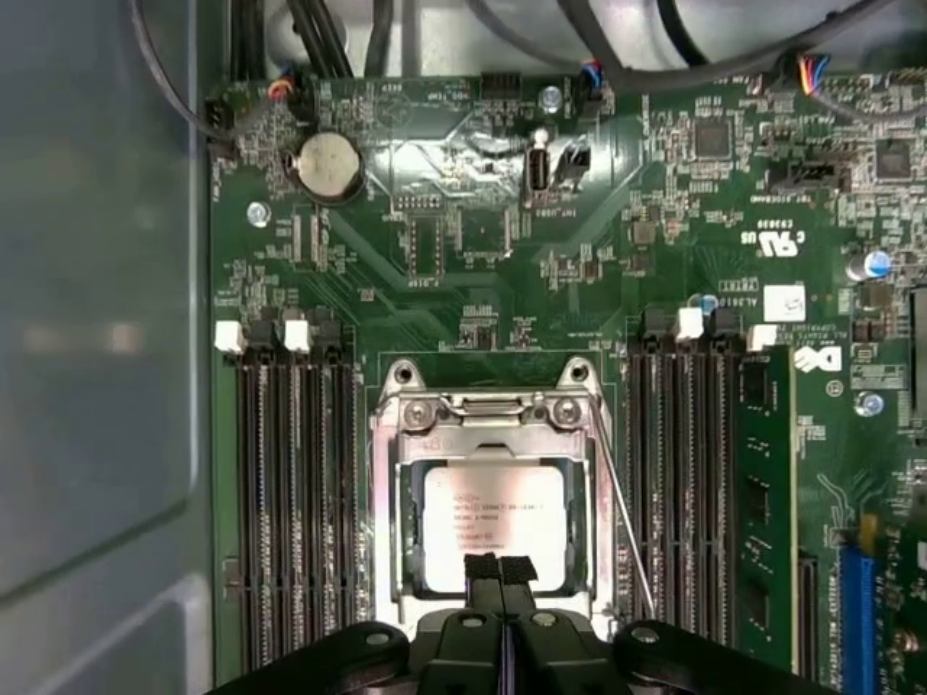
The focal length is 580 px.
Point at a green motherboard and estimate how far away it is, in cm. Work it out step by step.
Location: (684, 242)
Edges: (212, 385), (917, 385)
Span in pixels = 917 − 212 = 705 px
Real span ≈ 22.5 cm
Depth = focal length × real span / span in pixels = 580 × 22.5 / 705 = 18.5 cm
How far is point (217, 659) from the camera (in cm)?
18.3
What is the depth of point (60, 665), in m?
0.119
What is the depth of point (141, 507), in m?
0.149
